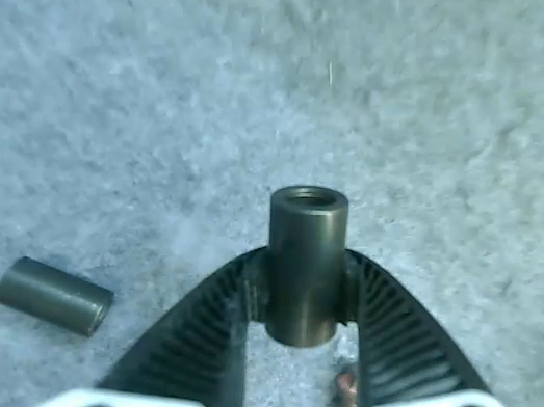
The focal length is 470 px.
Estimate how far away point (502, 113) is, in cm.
19.8
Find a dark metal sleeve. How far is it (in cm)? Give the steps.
Position in the image: (32, 288)
Edges: (45, 320), (63, 272)
Span in pixels = √((63 - 45)² + (320 - 272)²) = 51 px
True span ≈ 1.8 cm
Depth = focal length · true span / span in pixels = 470 · 1.8 / 51 = 16.6 cm
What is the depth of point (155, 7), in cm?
17.4
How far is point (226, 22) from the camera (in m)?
0.18
